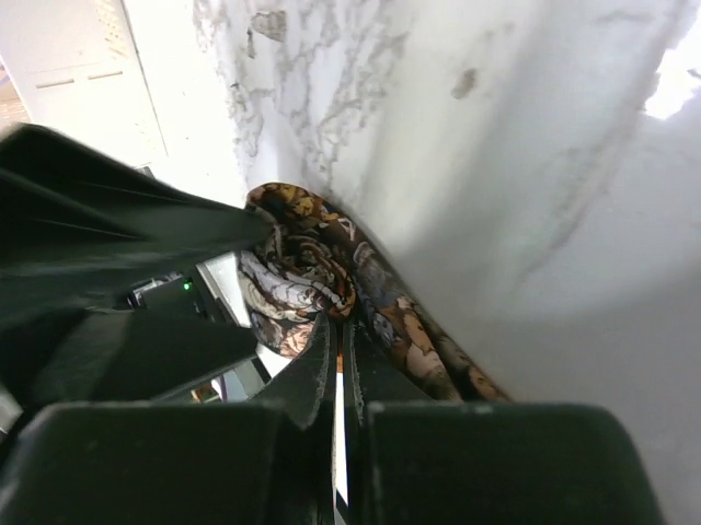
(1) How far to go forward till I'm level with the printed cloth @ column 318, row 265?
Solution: 0.4 inches.
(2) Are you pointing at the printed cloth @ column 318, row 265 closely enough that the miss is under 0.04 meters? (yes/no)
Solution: Yes.
